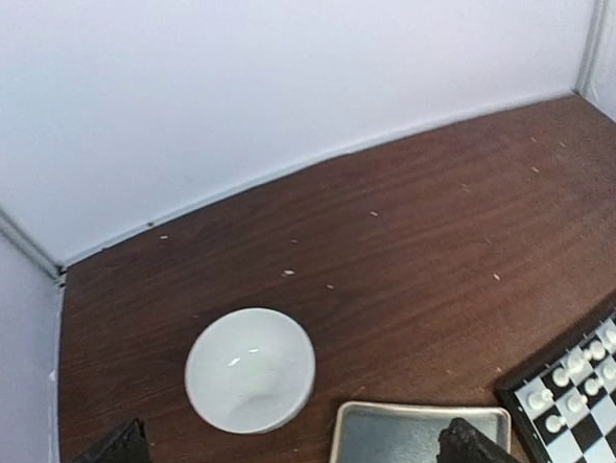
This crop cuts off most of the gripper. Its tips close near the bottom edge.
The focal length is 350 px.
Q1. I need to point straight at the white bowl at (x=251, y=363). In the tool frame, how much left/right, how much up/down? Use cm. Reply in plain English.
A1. To center the white bowl at (x=251, y=363) on the tool axis, the gripper moves 4.4 centimetres to the left and 14.7 centimetres down.

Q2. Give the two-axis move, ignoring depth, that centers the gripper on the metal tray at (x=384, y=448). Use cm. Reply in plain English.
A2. Go 8.5 centimetres to the right and 19.4 centimetres down.

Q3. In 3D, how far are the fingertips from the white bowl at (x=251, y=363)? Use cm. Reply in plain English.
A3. Distance is 25.6 centimetres.

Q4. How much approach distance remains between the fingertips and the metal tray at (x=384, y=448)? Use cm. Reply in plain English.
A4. I'd say 13.1 centimetres.

